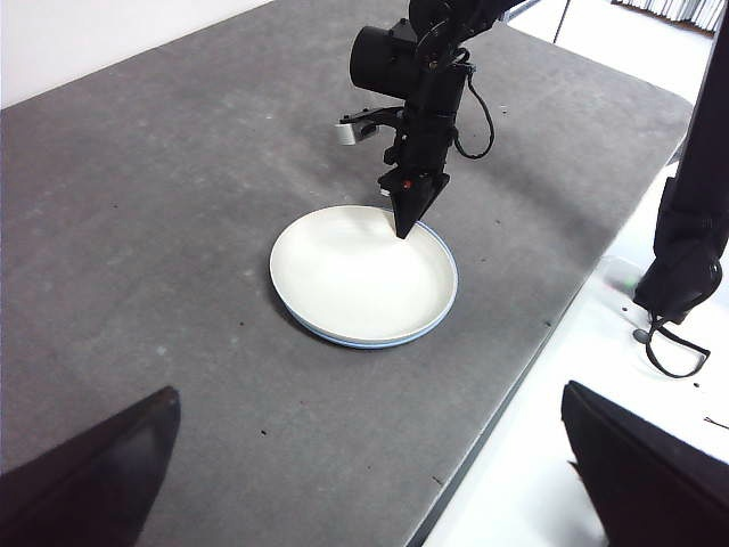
The estimated width of the white plate is 20.6 cm.
Measured from the camera, the white plate is 57.2 cm away.
